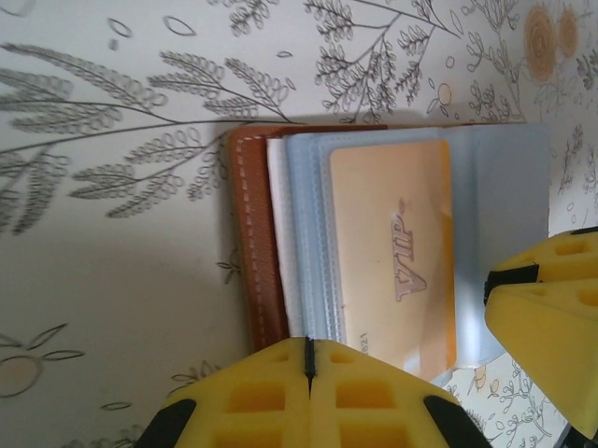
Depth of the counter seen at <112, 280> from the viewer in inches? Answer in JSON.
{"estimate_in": 3.1}
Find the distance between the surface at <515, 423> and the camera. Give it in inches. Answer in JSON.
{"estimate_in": 8.1}
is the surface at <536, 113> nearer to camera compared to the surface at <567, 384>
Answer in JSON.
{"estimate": false}
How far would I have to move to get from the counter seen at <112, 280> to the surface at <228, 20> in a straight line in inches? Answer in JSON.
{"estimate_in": 2.7}
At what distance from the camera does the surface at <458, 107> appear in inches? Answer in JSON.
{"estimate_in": 6.0}
